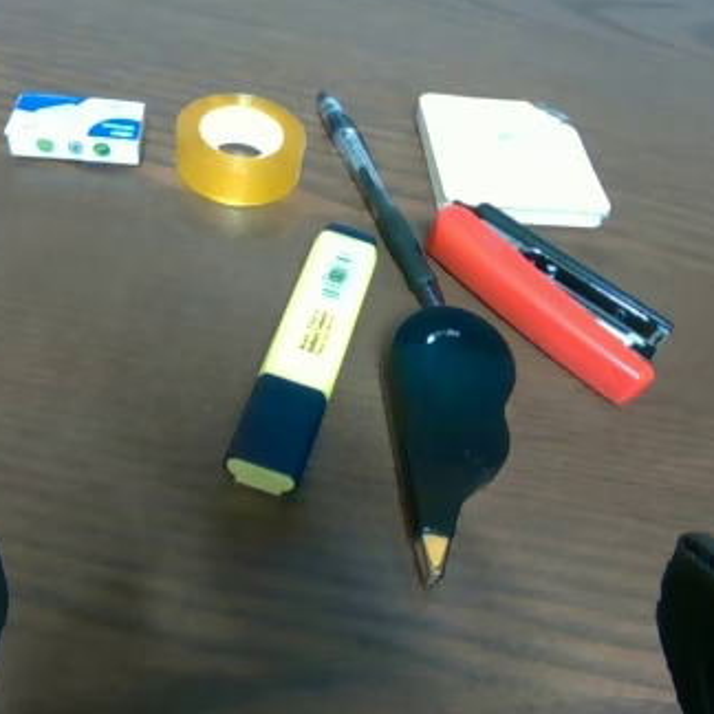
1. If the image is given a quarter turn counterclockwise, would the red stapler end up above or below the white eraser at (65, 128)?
above
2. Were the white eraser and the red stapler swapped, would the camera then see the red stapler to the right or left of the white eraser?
left
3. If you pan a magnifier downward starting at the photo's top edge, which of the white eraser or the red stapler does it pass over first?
the white eraser
